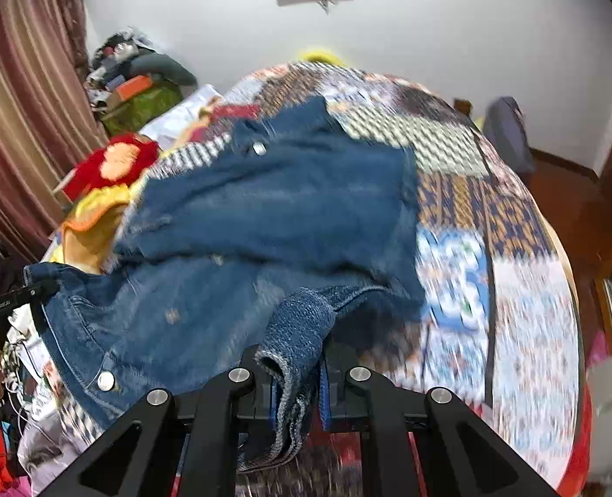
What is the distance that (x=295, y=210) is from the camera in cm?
32.8

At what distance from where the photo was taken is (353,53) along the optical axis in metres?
1.189

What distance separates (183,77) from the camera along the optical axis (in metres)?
1.387

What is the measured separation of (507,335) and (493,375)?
4.4cm

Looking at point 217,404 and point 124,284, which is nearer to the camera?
point 217,404

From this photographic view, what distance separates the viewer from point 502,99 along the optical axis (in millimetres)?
1023

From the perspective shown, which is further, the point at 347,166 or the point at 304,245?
the point at 347,166

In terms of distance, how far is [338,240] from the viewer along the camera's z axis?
29.1 cm

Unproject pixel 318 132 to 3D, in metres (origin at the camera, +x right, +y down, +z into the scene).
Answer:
(0.021, -0.185, 0.400)

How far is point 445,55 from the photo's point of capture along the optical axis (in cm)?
102.8

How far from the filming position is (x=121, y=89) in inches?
41.90

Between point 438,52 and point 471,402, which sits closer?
point 471,402

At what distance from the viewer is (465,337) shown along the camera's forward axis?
21.2cm

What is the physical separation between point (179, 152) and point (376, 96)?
20.61 inches

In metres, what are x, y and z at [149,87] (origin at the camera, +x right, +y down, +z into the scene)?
(-0.973, -1.028, 1.252)

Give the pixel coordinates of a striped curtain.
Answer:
(1, 132)

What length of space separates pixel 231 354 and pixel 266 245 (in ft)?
0.453

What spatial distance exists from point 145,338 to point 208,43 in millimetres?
1803
